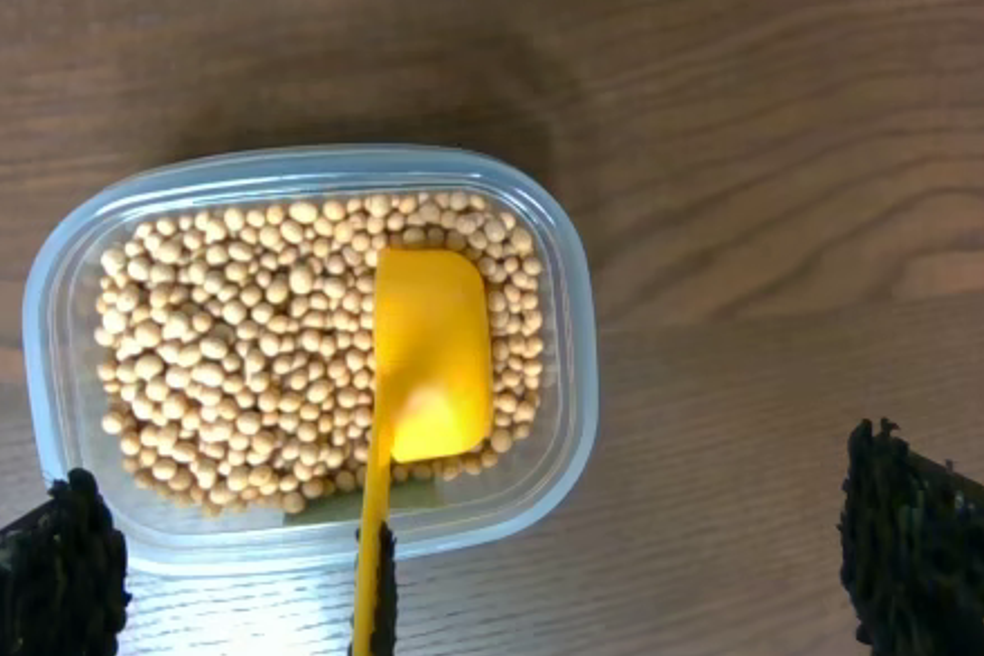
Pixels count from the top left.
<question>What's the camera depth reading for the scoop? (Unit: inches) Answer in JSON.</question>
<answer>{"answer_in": 8.4}</answer>
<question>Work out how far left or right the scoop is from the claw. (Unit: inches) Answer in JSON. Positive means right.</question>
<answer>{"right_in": -0.3}</answer>
